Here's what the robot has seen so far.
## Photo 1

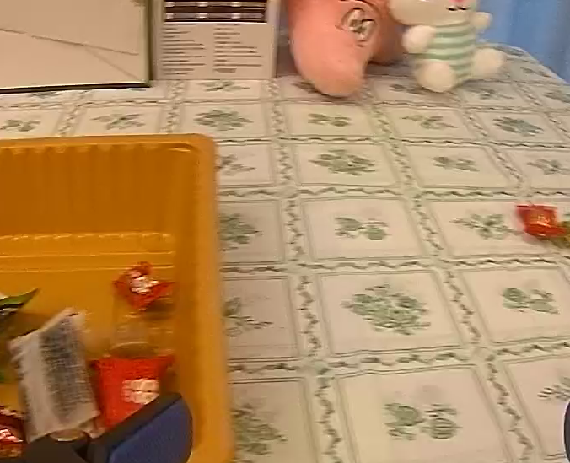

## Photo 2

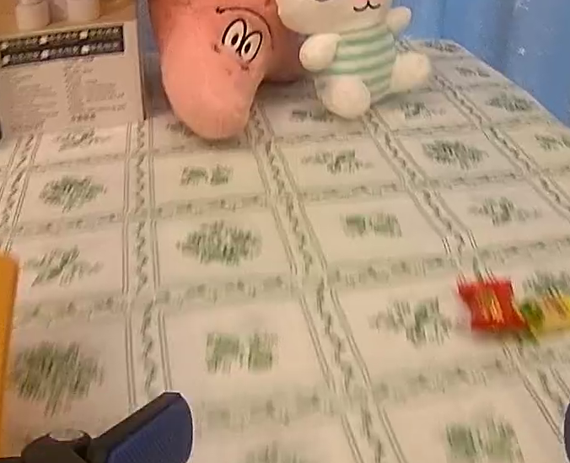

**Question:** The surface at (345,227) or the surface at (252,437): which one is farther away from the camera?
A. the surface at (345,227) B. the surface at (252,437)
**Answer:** A

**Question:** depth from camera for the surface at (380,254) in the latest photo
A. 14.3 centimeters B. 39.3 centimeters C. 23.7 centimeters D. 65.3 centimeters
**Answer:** B

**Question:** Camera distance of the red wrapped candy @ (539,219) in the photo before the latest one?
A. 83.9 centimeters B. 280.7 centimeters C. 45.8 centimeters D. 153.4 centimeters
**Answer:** C

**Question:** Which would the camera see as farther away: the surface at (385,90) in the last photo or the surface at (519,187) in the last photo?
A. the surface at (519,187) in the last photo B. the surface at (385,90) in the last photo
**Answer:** B

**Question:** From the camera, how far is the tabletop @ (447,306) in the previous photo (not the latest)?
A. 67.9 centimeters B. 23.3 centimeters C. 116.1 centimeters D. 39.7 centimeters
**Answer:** D

